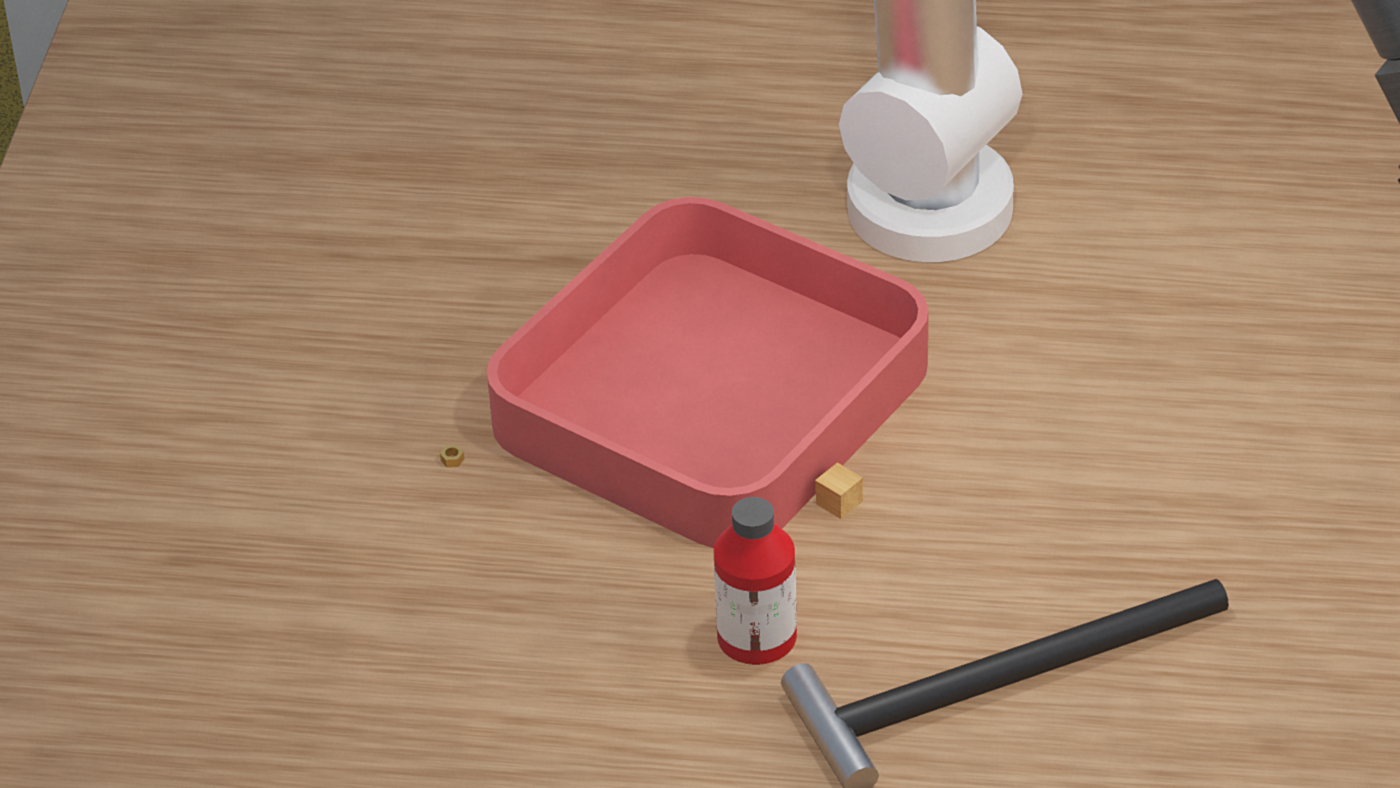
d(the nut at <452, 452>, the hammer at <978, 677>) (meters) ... 0.47
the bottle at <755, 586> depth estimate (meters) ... 2.79
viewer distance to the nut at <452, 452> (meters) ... 3.02
